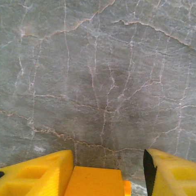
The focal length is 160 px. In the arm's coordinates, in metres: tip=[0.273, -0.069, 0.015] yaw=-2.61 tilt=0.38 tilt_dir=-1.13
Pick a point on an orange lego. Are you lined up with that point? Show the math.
Orange lego: at (93, 181)
Spot straight below the gripper: (106, 153)
Error right in the picture ≈ -0.007 m
Error up in the picture ≈ -0.008 m
Picture right, in the arm's axes = (cos(yaw), sin(yaw)) = (cos(-2.61), sin(-2.61)) = (-0.862, -0.507)
Picture up, in the arm's axes = (-sin(yaw), cos(yaw)) = (0.507, -0.862)
Move = error right · picture right + error up · picture up = -0.007 · (-0.862, -0.507) + (-0.008) · (0.507, -0.862) = (0.002, 0.010) m
New position = tip + move = (0.273, -0.069) + (0.002, 0.010) = (0.275, -0.059) m
Length of the move = √(0.002² + 0.010²) = 0.010 m
Lined up (within 0.02 m)? 0.010 < 0.02, so yes
